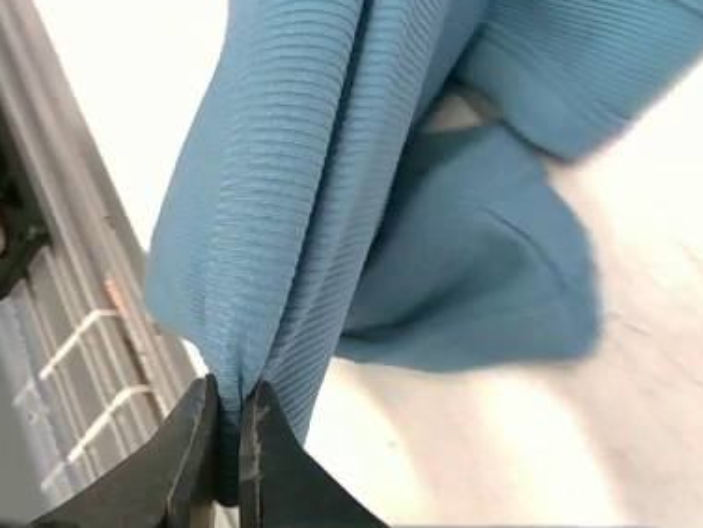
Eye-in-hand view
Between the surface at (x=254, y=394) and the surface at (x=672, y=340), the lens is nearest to the surface at (x=254, y=394).
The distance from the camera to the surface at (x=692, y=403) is 202 mm.
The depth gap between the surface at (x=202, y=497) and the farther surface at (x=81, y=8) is 308 mm.
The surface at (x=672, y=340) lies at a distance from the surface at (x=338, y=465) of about 121 mm.
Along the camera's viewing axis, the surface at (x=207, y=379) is 136 mm out.
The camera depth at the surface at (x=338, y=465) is 265 mm.
